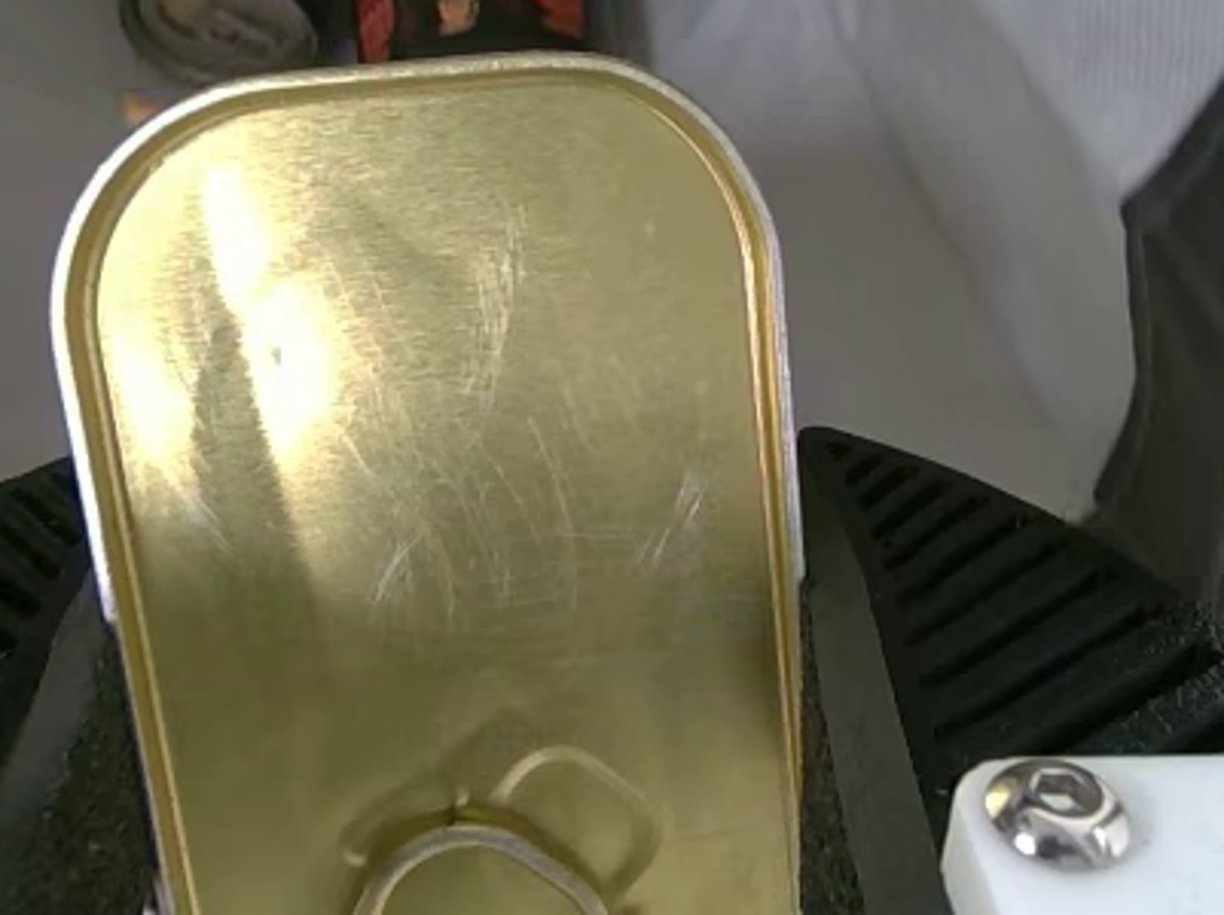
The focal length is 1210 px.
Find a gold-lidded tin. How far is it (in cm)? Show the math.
Location: (416, 337)
Edge pixels: (118, 628), (799, 571)
Apparent span = sqrt((799 - 118)^2 + (628 - 571)^2) = 683 px
Physical span: about 5.3 cm
Distance = focal length * physical span / apparent span = 1210 * 5.3 / 683 = 9.4 cm
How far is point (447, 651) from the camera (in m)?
0.094
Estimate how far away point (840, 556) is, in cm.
9.4
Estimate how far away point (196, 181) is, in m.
0.089
